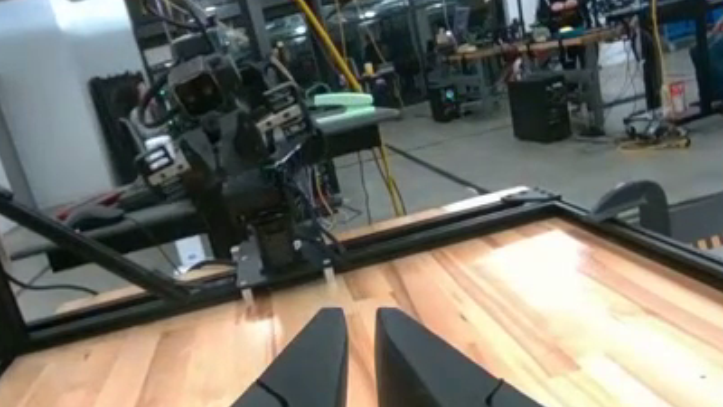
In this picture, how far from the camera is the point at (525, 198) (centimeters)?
about 84.9 cm

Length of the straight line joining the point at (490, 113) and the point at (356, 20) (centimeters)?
about 157.4 cm

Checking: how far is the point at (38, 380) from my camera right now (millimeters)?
about 621 mm

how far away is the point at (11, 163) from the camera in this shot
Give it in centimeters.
about 487.0 cm

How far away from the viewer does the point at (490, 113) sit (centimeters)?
about 581.8 cm

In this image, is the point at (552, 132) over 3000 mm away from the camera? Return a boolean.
true

